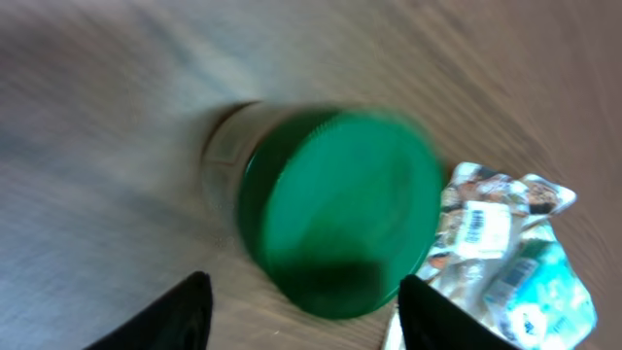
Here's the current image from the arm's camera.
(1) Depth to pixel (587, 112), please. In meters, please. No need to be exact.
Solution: Approximately 0.33 m
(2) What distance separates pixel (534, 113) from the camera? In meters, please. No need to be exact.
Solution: Approximately 0.28 m
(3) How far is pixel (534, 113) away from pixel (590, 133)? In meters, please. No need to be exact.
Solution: Approximately 0.12 m
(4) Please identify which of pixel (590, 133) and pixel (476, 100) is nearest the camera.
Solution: Pixel (476, 100)
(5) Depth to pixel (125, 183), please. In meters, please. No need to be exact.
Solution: Approximately 0.14 m
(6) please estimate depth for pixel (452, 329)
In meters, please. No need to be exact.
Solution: Approximately 0.06 m
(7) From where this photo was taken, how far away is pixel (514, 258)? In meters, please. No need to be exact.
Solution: Approximately 0.25 m
